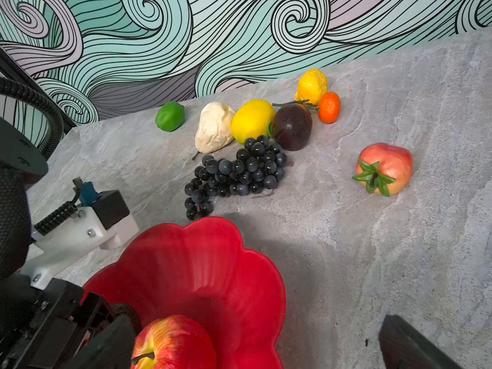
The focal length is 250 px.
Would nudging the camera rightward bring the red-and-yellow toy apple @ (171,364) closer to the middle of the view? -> No
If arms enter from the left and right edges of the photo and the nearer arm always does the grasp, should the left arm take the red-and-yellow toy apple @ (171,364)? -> Yes
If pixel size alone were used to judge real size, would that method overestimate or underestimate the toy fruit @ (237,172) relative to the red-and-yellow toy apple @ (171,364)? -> Underestimate
